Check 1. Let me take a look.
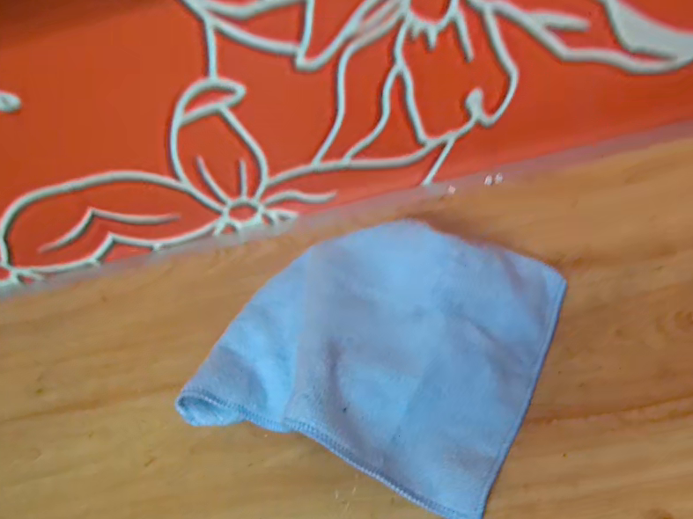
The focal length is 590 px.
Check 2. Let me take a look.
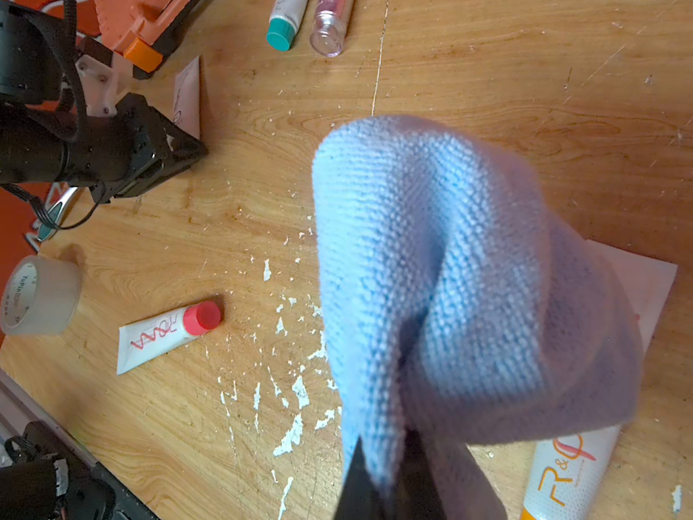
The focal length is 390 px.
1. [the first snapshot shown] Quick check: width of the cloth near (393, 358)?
20.6 centimeters.
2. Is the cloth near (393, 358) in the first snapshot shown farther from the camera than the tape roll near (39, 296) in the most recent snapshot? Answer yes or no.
No.
